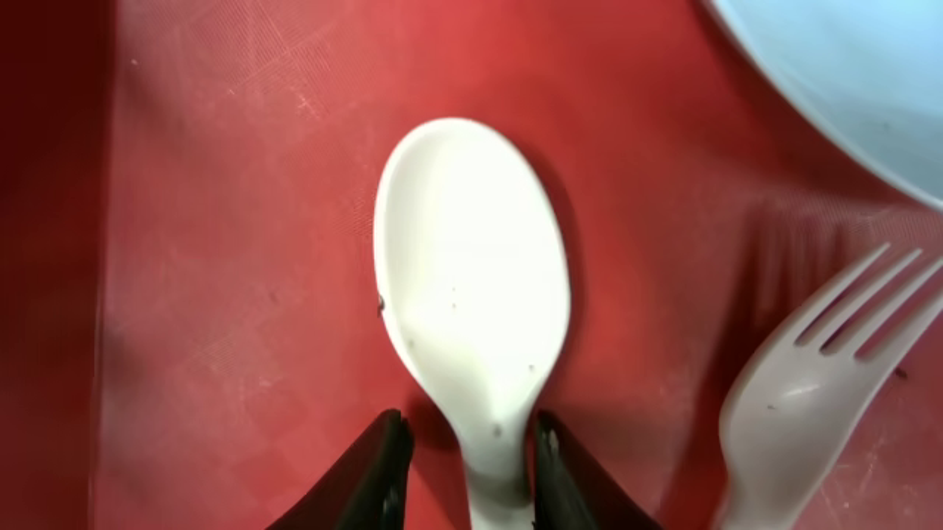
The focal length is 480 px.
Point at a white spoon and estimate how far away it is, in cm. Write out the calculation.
Position in the image: (469, 259)
Edge pixels: (391, 337), (569, 311)
Size in pixels = sqrt((569 - 391)^2 + (337 - 311)^2) = 180 px
Physical size: about 3.2 cm
Depth = focal length * physical size / size in pixels = 480 * 3.2 / 180 = 8.5 cm
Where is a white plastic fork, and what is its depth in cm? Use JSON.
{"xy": [803, 390], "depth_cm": 9.3}
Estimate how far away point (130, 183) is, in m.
0.089
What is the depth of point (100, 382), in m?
0.101
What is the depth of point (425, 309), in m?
0.086
